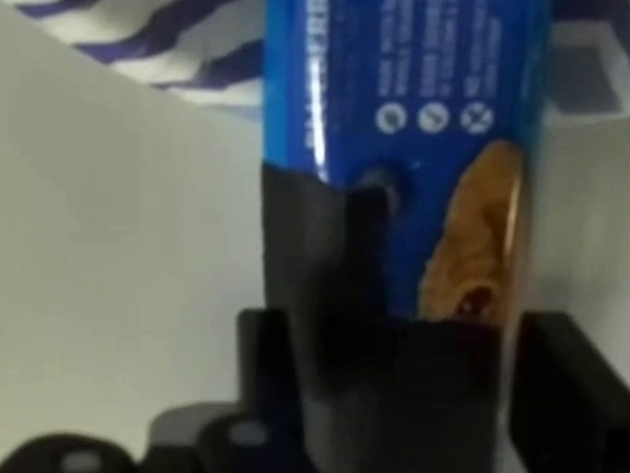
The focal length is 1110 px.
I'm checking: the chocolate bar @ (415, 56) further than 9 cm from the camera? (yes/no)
Yes
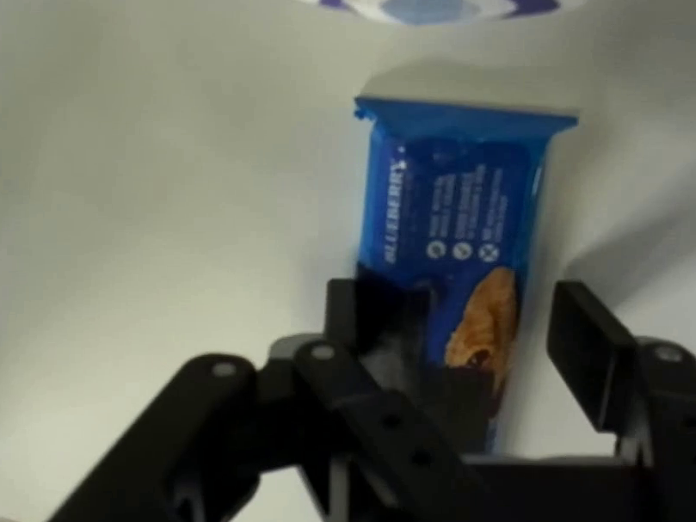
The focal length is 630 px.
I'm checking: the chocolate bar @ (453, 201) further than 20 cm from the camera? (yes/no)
No
